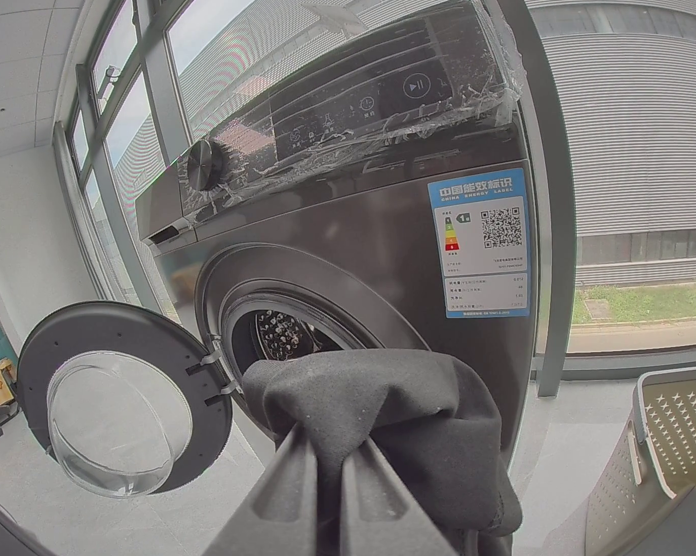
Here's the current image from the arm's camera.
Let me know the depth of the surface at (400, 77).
15.5 centimetres
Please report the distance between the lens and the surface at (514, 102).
13.1 centimetres
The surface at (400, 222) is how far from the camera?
20.3 centimetres
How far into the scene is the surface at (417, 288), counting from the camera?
21.9 centimetres
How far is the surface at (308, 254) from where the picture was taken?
25.6 centimetres
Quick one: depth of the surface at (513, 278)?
18.0 centimetres
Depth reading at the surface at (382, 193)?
19.8 centimetres
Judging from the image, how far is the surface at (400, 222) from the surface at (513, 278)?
9.5 centimetres
